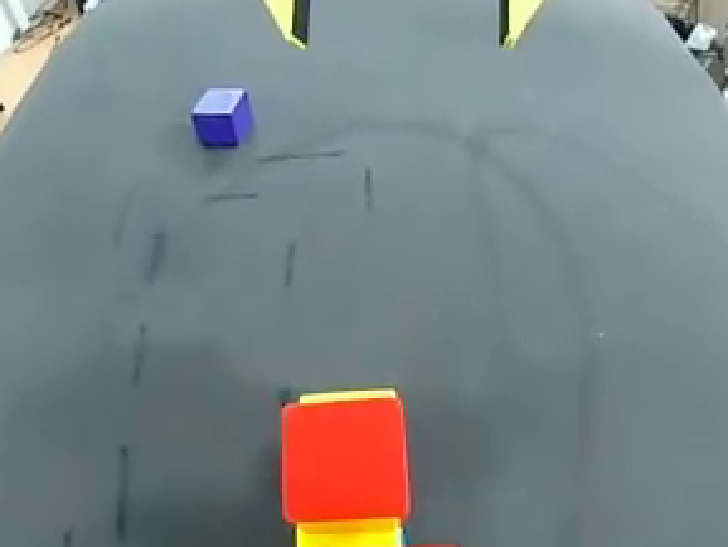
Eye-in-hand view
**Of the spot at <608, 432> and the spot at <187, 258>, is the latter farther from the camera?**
Yes

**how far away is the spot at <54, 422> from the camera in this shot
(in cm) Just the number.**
25.0

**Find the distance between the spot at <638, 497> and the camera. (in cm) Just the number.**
21.8

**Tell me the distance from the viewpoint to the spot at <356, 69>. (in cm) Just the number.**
41.3

